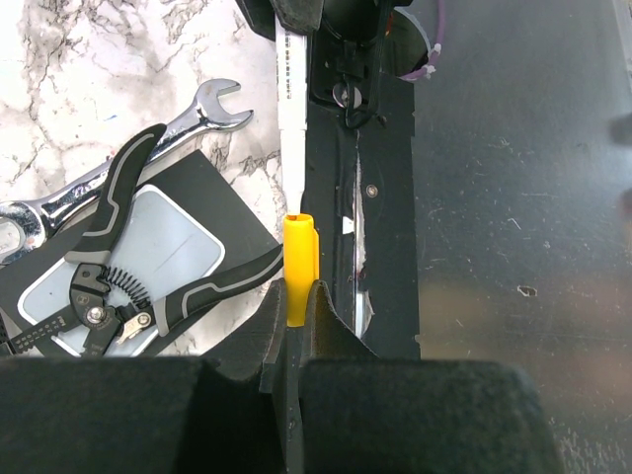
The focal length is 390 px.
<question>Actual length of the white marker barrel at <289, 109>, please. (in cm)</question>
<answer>5.8 cm</answer>
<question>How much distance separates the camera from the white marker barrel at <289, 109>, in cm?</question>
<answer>12.7 cm</answer>
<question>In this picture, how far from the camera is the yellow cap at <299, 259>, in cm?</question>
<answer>13.8 cm</answer>
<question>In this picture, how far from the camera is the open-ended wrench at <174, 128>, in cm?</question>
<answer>30.5 cm</answer>
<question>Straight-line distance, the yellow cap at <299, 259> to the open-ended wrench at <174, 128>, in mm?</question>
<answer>221 mm</answer>
